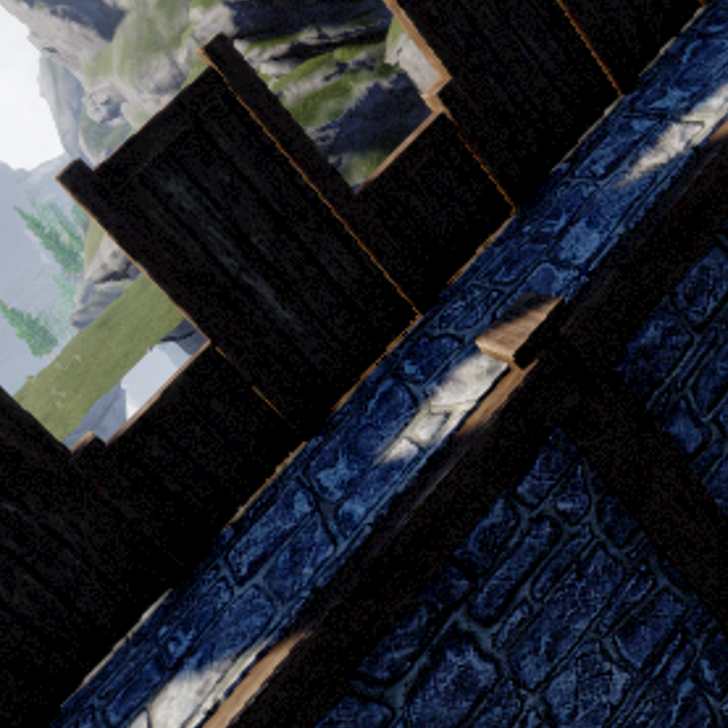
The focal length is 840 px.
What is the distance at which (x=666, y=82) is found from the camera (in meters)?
5.24

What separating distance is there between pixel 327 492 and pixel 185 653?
3.33 ft

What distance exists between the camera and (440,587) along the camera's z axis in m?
4.40

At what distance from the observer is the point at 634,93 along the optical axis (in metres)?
5.40

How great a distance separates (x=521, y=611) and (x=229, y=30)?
52.8 meters

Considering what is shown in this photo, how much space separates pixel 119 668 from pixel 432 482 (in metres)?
1.94

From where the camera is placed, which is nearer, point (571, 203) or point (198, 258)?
point (198, 258)

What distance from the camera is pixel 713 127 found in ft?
15.0

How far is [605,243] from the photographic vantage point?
448cm

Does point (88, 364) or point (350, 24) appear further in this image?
point (88, 364)

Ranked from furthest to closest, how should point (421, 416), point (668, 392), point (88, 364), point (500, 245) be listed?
point (88, 364) → point (500, 245) → point (668, 392) → point (421, 416)

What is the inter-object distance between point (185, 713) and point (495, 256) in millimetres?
2894

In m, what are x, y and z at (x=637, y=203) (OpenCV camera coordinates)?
(1.45, -0.89, 4.55)

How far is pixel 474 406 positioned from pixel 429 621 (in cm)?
106

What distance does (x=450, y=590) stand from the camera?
4.43m

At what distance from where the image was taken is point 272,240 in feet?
15.2

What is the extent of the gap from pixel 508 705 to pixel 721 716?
1.53 meters

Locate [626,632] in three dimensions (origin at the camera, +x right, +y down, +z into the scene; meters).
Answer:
(1.38, 1.37, 5.03)

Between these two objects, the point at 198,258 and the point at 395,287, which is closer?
the point at 198,258

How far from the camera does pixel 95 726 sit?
440 centimetres

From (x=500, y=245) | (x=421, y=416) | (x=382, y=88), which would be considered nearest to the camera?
(x=421, y=416)

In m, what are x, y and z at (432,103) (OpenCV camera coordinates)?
(0.41, -1.59, 4.92)

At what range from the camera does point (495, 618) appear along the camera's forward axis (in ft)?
15.1
